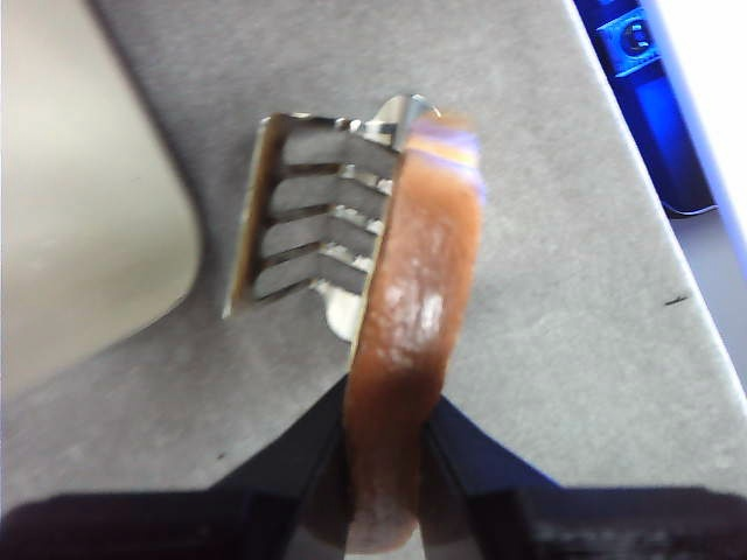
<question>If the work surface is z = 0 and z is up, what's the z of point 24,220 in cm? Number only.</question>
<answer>10.2</answer>
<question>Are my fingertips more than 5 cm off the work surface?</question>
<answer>yes</answer>
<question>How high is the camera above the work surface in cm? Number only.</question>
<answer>23.2</answer>
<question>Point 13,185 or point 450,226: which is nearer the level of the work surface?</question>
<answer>point 13,185</answer>
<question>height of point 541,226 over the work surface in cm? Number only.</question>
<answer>0.0</answer>
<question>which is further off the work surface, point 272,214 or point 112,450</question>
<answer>point 272,214</answer>
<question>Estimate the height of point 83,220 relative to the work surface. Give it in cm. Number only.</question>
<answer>8.0</answer>
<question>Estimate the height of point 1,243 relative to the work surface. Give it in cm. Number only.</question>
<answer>11.3</answer>
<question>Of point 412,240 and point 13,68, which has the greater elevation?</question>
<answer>point 412,240</answer>
